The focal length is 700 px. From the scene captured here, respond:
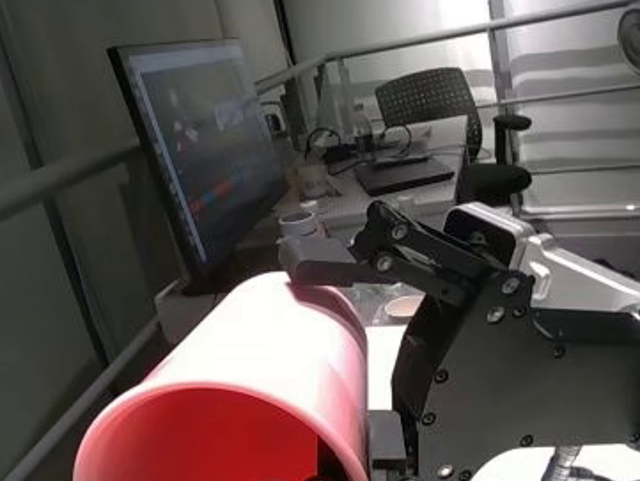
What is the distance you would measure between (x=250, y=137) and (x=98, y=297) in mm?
480

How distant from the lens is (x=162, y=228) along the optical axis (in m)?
1.44

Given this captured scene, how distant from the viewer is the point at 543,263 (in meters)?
0.34

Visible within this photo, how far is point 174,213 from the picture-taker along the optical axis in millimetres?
1047

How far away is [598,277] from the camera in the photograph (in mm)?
325

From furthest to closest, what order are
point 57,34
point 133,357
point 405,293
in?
point 57,34 > point 133,357 > point 405,293

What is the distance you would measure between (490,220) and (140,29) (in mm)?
1744

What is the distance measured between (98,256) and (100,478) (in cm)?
143.9

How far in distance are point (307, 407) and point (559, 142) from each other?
129.77 inches

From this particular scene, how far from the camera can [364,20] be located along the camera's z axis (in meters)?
3.26

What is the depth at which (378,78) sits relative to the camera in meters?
3.33

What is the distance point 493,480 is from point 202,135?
0.85 m

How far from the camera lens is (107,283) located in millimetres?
1552

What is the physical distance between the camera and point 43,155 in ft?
4.56

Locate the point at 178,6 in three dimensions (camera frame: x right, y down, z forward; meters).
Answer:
(-0.445, -0.735, 2.171)

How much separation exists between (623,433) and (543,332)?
2.46 inches

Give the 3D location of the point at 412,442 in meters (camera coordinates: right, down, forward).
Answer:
(0.032, 0.069, 0.239)

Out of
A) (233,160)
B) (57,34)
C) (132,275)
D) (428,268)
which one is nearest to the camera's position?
(428,268)

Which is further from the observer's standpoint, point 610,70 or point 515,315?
point 610,70

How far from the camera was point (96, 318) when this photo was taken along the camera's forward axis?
58.71 inches

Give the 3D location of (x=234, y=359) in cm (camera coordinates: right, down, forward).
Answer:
(-1.9, 2.6, 15.3)

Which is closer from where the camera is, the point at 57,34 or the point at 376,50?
the point at 57,34

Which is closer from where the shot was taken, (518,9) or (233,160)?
(233,160)
